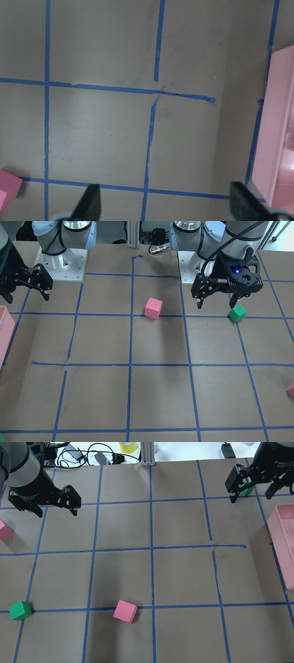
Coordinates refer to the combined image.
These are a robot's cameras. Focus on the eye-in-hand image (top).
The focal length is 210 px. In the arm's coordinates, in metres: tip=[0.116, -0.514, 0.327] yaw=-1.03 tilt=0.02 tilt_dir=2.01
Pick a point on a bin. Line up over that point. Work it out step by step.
Bin: at (280, 129)
Where the gripper would land: (157, 121)
Offset right in the picture ≈ 0.223 m
Offset up in the picture ≈ -0.003 m
Picture right, in the arm's axes = (cos(yaw), sin(yaw)) = (cos(-1.03), sin(-1.03)) = (0.515, -0.857)
Picture up, in the arm's axes = (-sin(yaw), cos(yaw)) = (0.857, 0.515)
Move = offset right × picture right + offset up × picture up = 0.223 × (0.515, -0.857) + (-0.003) × (0.857, 0.515) = (0.112, -0.193) m
New position = tip + move = (0.116, -0.514) + (0.112, -0.193) = (0.228, -0.707) m
Distance to move = √(0.112² + (-0.193)²) = 0.223 m
Already lined up (within 0.02 m)? 0.223 ≥ 0.02, so no
